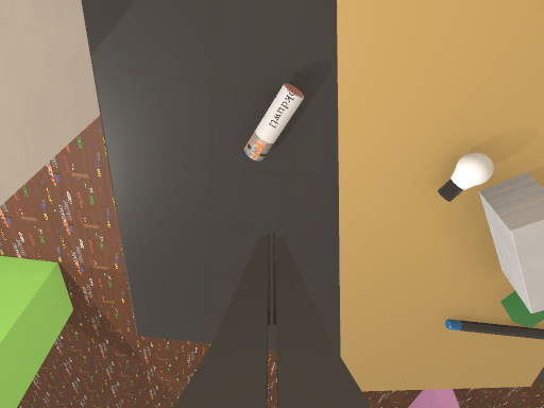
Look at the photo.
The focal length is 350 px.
depth to the battery seen at (273, 122) (millimeters) ... 208
the pencil seen at (494, 328) depth (from camera) (millimeters) ... 334
farther of the block seen at (519, 235) and pixel (471, 370) ... pixel (471, 370)
pixel (503, 298) range from camera (millimeters) ... 317
pixel (512, 98) z-depth (millimeters) ... 208
nearer of the cube seen at (521, 311) and the bulb seen at (468, 174) ... bulb
depth to pixel (483, 121) (millimeters) ... 217
farther from lens, pixel (160, 366) or pixel (129, 242) ... pixel (160, 366)
